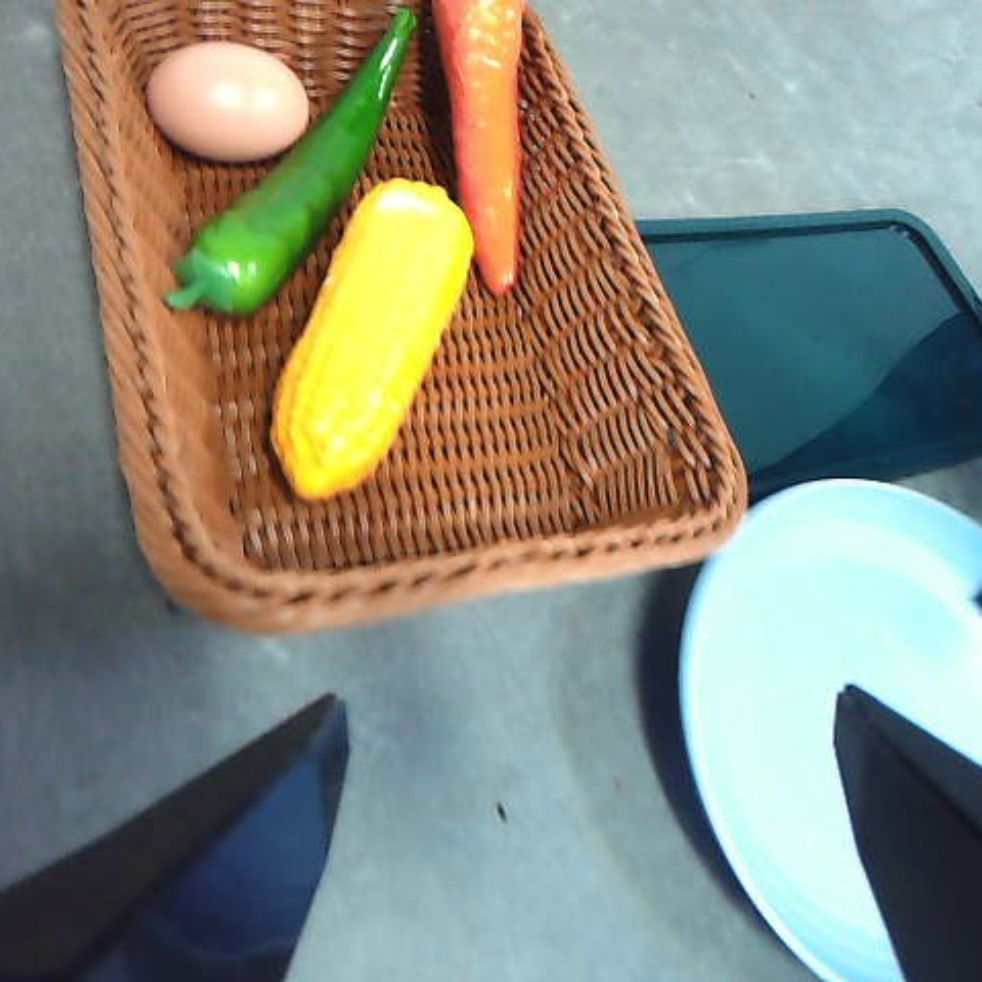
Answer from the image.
Pushing it toward the image centre, which direction does the green pepper at 258,240 go: left or right? Answer in JSON.
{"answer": "right"}
If a pointer landed on the carrot when it was meant for the green pepper at 258,240, which direction would correct it, right or left? Answer in JSON.
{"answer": "left"}
If the robot collected items in top-down order as shown in the photo, which of the corn or the carrot would be collected later? Answer in JSON.
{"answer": "the corn"}
Ranking the objects by how close they appear to the image's bottom edge, closest first, does the corn rank above the carrot? Answer in JSON.
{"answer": "yes"}
